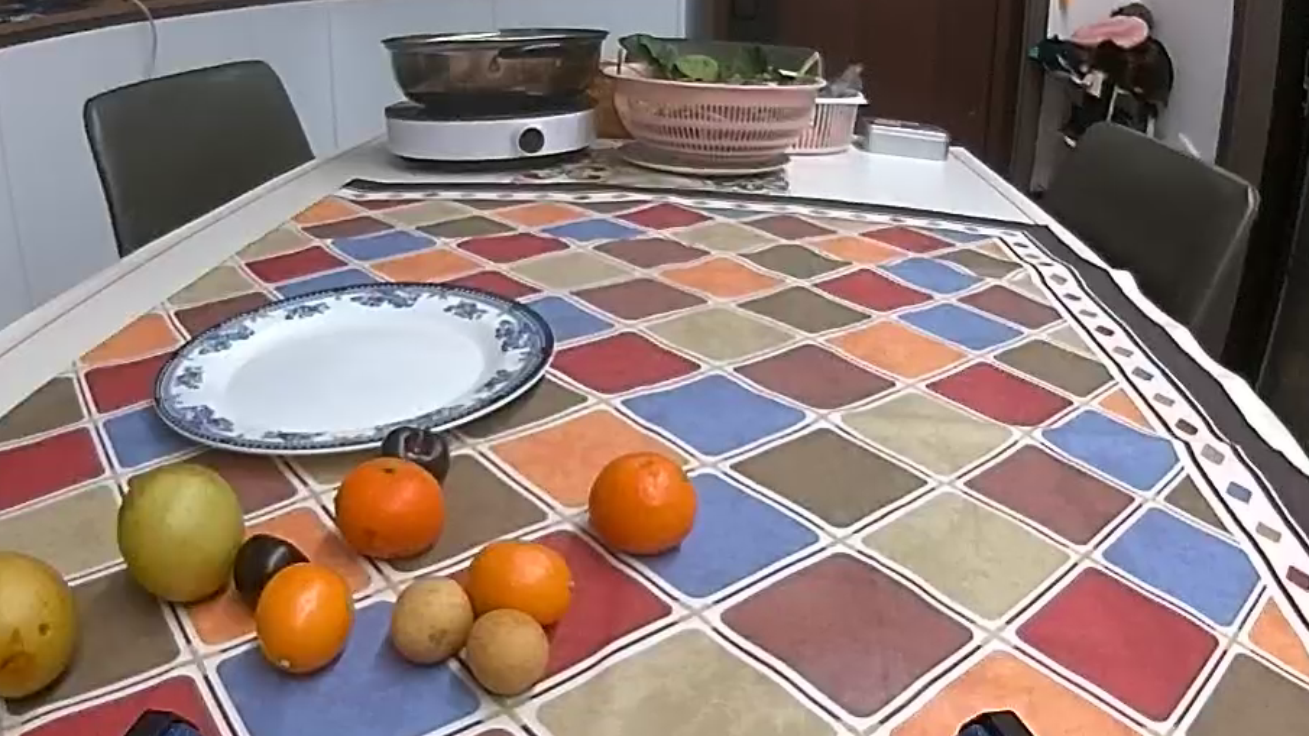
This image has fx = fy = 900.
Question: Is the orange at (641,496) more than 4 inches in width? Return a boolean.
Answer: False

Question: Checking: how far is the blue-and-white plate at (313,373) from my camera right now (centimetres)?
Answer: 47.0 centimetres

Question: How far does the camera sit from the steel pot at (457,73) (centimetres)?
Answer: 90.2 centimetres

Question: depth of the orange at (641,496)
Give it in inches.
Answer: 12.6 inches

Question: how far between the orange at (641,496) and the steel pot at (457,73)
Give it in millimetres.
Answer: 739 millimetres

